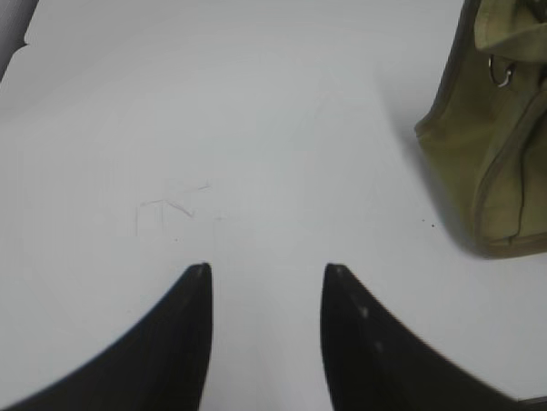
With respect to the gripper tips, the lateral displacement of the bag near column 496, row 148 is sixteen centimetres to the right.
